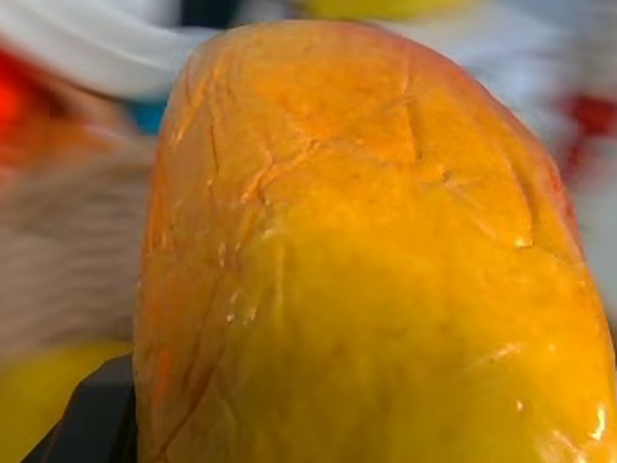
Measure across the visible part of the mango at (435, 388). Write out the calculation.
True span ≈ 4.3 cm
Opposite edges: (138, 410), (616, 375)
Span in pixels = sqrt((616 - 138)^2 + (410 - 375)^2) = 479 px
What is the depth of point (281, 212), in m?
0.061
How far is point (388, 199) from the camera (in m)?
0.062
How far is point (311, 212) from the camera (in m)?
0.061
